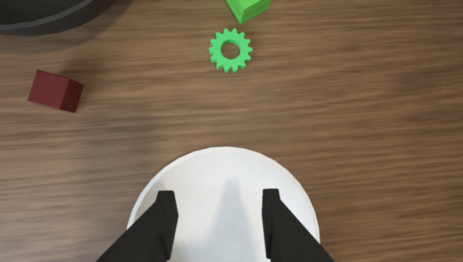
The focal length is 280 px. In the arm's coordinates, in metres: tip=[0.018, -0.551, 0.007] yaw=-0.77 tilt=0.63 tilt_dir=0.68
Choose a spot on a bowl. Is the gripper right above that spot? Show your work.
Bowl: at (224, 203)
Spot straight below the gripper: (216, 183)
Error right in the image ≈ 0.006 m
Error up in the image ≈ -0.016 m
Image right, in the arm's axes = (cos(yaw), sin(yaw)) = (cos(-0.77), sin(-0.77)) = (0.718, -0.696)
Image up, in the arm's axes = (-sin(yaw), cos(yaw)) = (0.696, 0.718)
Move = error right · image right + error up · image up = 0.006 · (0.718, -0.696) + (-0.016) · (0.696, 0.718) = (-0.007, -0.016) m
Goal = tip + move = (0.018, -0.551) + (-0.007, -0.016) = (0.011, -0.567) m
Distance to move = √((-0.007)² + (-0.016)²) = 0.017 m
Lined up (within 0.02 m)? 0.017 < 0.02, so yes
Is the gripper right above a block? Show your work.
Block: at (55, 91)
Spot straight below the gripper: (216, 183)
Error right in the image ≈ -0.113 m
Error up in the image ≈ 0.070 m
Image right, in the arm's axes = (cos(yaw), sin(yaw)) = (cos(-0.77), sin(-0.77)) = (0.718, -0.696)
Image up, in the arm's axes = (-sin(yaw), cos(yaw)) = (0.696, 0.718)
Move = error right · image right + error up · image up = -0.113 · (0.718, -0.696) + 0.070 · (0.696, 0.718) = (-0.032, 0.129) m
Goal = tip + move = (0.018, -0.551) + (-0.032, 0.129) = (-0.014, -0.422) m
Distance to move = √((-0.032)² + 0.129²) = 0.133 m
Lined up (within 0.02 m)? 0.133 ≥ 0.02, so no
